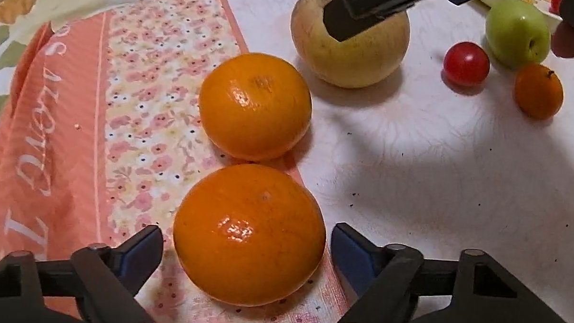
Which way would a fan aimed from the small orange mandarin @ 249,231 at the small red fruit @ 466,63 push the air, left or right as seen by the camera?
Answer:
Right
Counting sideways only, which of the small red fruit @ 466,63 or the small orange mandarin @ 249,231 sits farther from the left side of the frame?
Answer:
The small red fruit
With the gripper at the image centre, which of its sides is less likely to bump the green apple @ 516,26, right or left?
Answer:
Left
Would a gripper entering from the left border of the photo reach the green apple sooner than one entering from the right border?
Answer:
No
